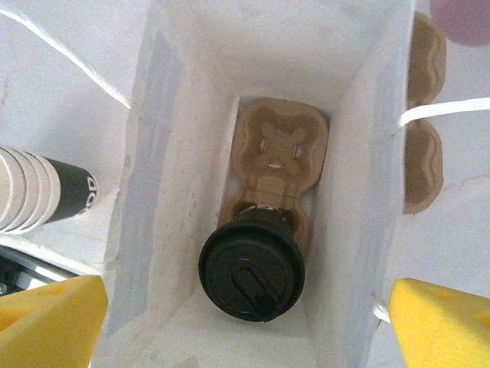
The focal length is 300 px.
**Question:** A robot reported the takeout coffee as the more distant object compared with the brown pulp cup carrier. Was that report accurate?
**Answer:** no

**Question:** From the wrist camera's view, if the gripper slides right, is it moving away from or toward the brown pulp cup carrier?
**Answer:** toward

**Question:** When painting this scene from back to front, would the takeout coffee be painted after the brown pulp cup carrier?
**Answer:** yes

